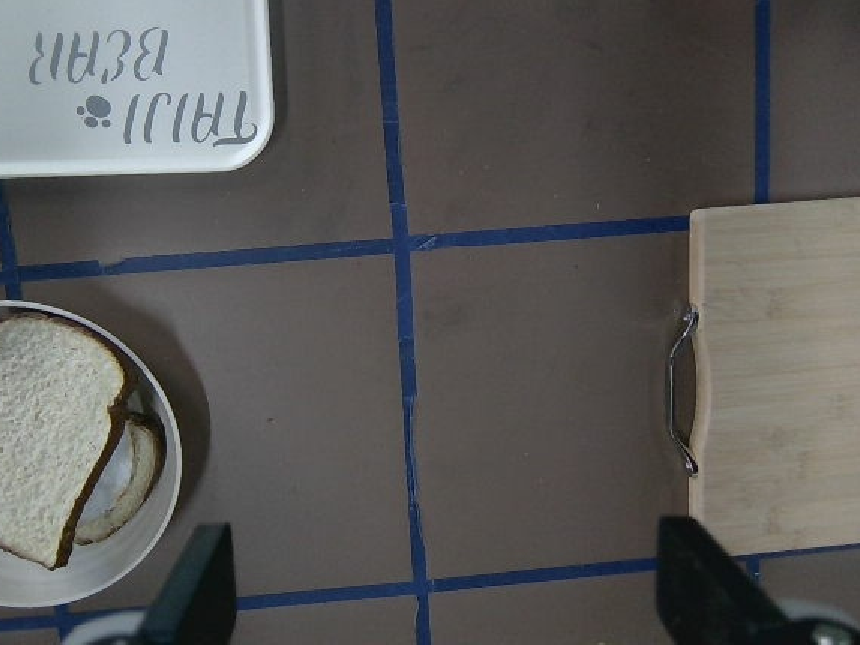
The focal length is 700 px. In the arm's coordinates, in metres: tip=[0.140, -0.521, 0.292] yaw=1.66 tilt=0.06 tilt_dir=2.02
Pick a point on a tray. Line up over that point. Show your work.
Tray: pixel (74, 51)
Spot straight below the gripper: (384, 334)
Offset right in the image ≈ -0.182 m
Offset up in the image ≈ 0.178 m
Image right, in the arm's axes = (cos(yaw), sin(yaw)) = (cos(1.66), sin(1.66)) = (-0.089, 0.996)
Image up, in the arm's axes = (-sin(yaw), cos(yaw)) = (-0.996, -0.089)
Move = offset right × image right + offset up × image up = -0.182 × (-0.089, 0.996) + 0.178 × (-0.996, -0.089) = (-0.161, -0.197) m
New position = tip + move = (0.140, -0.521) + (-0.161, -0.197) = (-0.021, -0.718) m
Length of the move = √((-0.161)² + (-0.197)²) = 0.254 m
Lined up to begin with (within 0.02 m)? 0.254 ≥ 0.02, so no
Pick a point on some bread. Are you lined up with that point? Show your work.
Bread: pixel (23, 434)
Spot straight below the gripper: (384, 334)
Offset right in the image ≈ -0.216 m
Offset up in the image ≈ -0.047 m
Image right, in the arm's axes = (cos(yaw), sin(yaw)) = (cos(1.66), sin(1.66)) = (-0.089, 0.996)
Image up, in the arm's axes = (-sin(yaw), cos(yaw)) = (-0.996, -0.089)
Move = offset right × image right + offset up × image up = -0.216 × (-0.089, 0.996) + (-0.047) × (-0.996, -0.089) = (0.066, -0.211) m
New position = tip + move = (0.140, -0.521) + (0.066, -0.211) = (0.206, -0.732) m
Length of the move = √(0.066² + (-0.211)²) = 0.221 m
Lined up (within 0.02 m)? 0.221 ≥ 0.02, so no
